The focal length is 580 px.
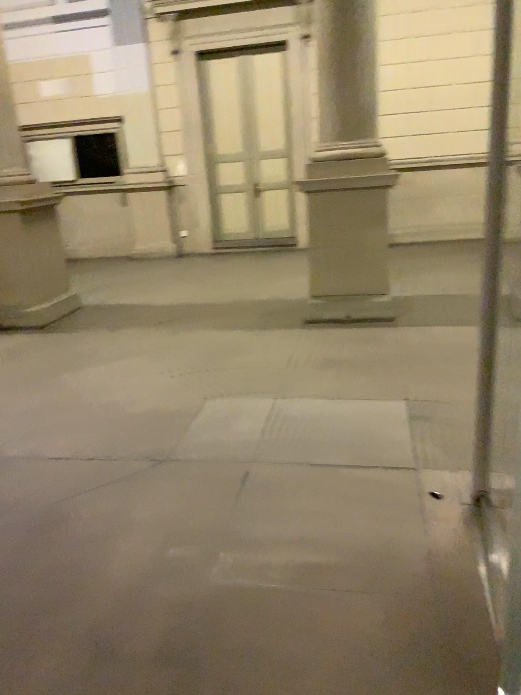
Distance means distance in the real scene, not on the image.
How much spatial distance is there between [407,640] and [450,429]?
1587 mm

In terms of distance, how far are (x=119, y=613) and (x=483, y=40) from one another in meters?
3.00

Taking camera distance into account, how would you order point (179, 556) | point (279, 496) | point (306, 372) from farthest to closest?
point (306, 372)
point (279, 496)
point (179, 556)

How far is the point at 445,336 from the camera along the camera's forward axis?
4648 mm

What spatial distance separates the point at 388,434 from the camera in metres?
3.25

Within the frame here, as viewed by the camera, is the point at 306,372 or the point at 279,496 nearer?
the point at 279,496

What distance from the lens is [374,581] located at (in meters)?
2.14

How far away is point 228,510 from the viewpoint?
265 cm

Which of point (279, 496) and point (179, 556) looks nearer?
point (179, 556)

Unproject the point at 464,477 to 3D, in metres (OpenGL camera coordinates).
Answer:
(0.98, -0.66, -2.76)

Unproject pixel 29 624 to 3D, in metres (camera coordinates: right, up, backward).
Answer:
(-0.82, -1.02, -2.06)

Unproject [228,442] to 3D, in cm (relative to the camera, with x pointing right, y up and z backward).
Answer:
(-18, -59, -330)

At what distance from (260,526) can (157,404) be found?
63.0 inches

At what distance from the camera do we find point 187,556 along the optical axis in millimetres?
2352

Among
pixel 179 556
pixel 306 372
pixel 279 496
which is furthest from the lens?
pixel 306 372

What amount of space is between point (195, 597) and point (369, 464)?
1.19 m

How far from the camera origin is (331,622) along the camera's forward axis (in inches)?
77.7

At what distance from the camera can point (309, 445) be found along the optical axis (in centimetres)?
320

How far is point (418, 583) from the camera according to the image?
6.89ft

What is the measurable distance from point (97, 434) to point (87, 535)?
3.43 ft

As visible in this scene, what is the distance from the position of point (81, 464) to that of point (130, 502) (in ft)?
1.80

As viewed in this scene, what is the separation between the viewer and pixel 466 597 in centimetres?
201
